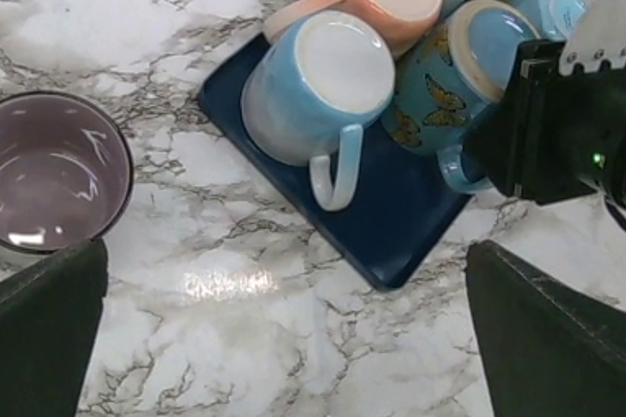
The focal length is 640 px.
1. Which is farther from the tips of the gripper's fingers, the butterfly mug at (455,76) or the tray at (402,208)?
The tray
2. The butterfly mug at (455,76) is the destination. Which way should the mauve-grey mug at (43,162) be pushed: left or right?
Right
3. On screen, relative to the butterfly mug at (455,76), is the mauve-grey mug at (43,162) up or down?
Down
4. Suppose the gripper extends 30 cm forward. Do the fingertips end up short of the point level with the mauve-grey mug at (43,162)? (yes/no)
No
